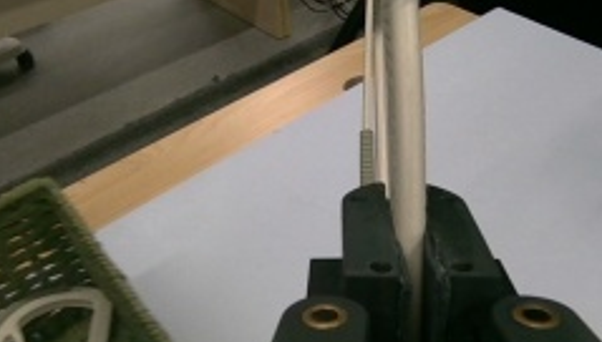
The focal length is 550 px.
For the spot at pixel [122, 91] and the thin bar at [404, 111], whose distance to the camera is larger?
The spot at pixel [122, 91] sits farther back.

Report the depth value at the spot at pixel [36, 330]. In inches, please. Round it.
About 16 inches from the camera.

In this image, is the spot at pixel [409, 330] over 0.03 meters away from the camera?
yep

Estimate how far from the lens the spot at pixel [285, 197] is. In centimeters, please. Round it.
Approximately 50 centimeters.

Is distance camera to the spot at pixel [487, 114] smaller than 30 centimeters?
nope

